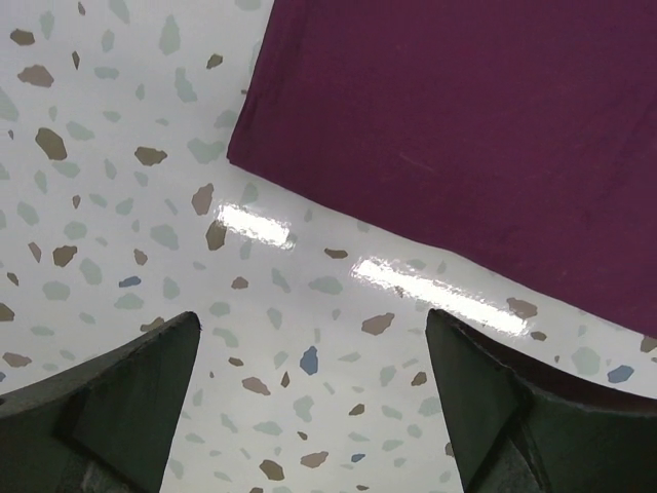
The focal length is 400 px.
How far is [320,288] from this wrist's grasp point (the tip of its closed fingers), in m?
0.105

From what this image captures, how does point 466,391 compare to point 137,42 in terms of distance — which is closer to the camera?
point 466,391

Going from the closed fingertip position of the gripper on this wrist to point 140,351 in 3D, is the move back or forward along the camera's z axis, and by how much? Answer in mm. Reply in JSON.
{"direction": "back", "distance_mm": 45}

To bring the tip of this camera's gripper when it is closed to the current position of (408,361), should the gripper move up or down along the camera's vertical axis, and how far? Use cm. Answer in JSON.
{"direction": "down", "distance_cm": 4.9}

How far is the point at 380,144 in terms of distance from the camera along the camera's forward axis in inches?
8.64

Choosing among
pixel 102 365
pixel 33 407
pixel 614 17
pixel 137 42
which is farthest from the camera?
pixel 137 42

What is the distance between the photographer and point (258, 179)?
0.237 m

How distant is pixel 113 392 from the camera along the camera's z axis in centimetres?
8.8

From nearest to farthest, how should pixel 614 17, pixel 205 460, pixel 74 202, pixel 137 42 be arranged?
pixel 614 17 < pixel 137 42 < pixel 74 202 < pixel 205 460

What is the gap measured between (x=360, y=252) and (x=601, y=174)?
0.457 feet

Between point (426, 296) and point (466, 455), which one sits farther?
point (426, 296)

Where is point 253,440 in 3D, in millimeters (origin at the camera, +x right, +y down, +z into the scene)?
(-60, 139, 291)

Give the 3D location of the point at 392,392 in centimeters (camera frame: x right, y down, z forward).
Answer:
(3.9, 9.7, 27.0)

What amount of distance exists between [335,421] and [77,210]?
0.725ft

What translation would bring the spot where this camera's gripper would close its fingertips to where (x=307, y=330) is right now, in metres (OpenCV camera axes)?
(-0.010, 0.028, 0.114)

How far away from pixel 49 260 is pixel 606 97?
0.346 m

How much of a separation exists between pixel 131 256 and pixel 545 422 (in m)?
0.254

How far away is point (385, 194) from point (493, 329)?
0.111 m

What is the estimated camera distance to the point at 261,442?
0.291 m

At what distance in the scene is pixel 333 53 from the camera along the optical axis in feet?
0.688

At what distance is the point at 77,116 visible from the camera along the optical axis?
0.234 meters

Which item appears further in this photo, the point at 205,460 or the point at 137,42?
the point at 205,460

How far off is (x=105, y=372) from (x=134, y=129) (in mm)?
187

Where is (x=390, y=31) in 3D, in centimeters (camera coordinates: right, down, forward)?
(2.9, -11.3, 20.5)

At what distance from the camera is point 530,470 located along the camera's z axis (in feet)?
0.244

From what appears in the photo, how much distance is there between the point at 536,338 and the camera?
251mm

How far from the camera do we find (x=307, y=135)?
0.220 metres
